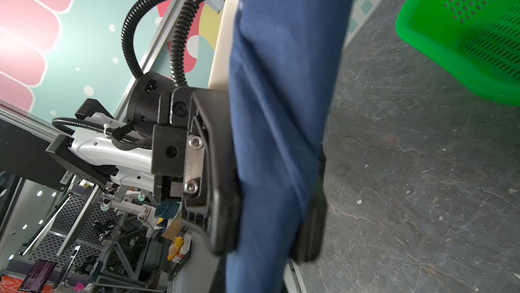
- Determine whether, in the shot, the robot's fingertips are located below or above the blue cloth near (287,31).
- The robot's fingertips appear below the blue cloth near (287,31) in the shot.
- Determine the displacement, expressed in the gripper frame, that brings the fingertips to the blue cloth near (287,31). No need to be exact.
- Reaching the blue cloth near (287,31) means the fingers travel 1 cm to the right, 9 cm up and 1 cm back.
